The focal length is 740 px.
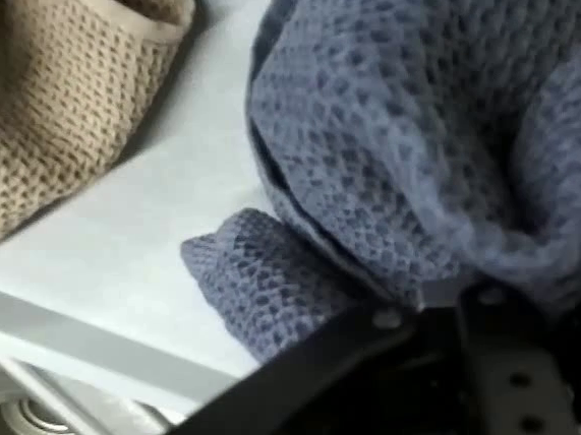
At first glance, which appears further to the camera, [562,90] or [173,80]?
[173,80]

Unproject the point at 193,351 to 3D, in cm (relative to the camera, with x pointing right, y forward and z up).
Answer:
(-4.4, 35.5, -6.2)

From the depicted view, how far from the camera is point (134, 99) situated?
0.259 metres

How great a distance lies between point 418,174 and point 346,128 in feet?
0.055

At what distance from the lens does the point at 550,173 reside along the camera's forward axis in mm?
123

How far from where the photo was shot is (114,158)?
0.272 m

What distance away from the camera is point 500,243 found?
0.120 meters

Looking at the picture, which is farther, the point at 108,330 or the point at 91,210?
the point at 108,330

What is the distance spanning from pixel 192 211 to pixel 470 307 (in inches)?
8.14

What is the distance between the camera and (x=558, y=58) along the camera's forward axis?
0.134 m

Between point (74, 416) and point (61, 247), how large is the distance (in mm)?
112

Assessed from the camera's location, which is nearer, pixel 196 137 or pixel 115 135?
pixel 115 135

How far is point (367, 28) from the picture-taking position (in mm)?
127

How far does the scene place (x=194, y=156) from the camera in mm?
296

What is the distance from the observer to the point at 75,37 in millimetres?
248

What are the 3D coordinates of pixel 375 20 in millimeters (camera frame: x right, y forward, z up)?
(15, 128, 34)

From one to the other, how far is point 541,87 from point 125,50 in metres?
0.155

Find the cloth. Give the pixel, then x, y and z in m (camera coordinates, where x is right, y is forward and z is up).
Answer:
(432, 51), at (0.025, 0.126, 0.029)
